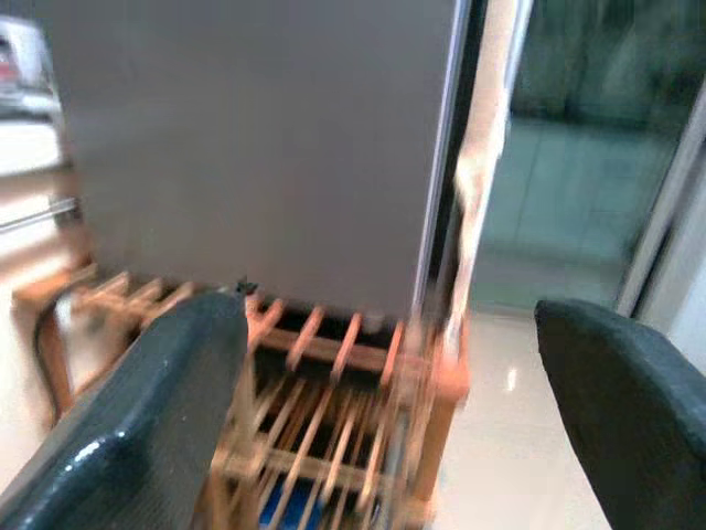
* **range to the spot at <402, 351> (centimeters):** 47
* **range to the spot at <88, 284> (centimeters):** 53
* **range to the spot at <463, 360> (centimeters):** 44
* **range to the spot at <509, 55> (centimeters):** 34
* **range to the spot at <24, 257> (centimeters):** 49
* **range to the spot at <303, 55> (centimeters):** 37
